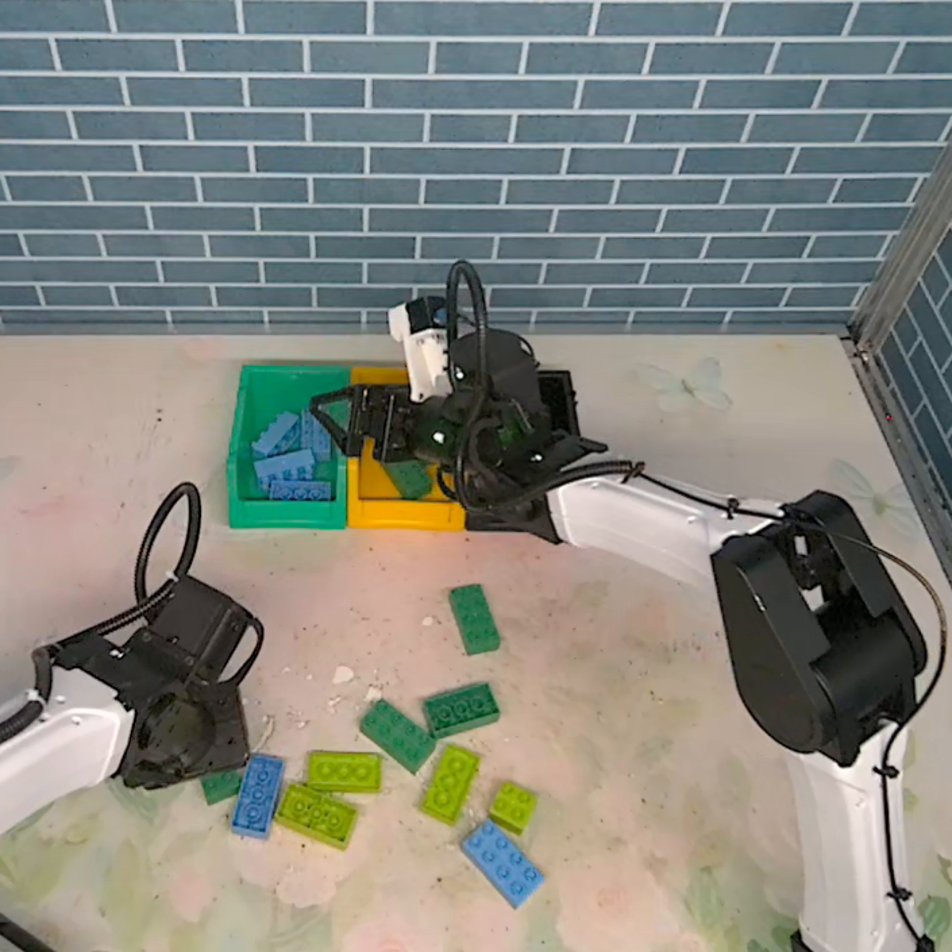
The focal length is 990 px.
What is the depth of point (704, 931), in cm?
81.0
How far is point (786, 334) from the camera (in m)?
1.270
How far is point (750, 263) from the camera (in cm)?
120.3
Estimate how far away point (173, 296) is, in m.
1.235
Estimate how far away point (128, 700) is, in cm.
61.2
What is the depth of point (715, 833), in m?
0.857
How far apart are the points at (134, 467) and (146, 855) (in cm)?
42.3
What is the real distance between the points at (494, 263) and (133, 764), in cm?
75.7
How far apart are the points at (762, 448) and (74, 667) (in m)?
0.824
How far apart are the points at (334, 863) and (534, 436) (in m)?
0.397
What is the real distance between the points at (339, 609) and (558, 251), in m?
0.500
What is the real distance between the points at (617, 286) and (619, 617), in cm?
43.7
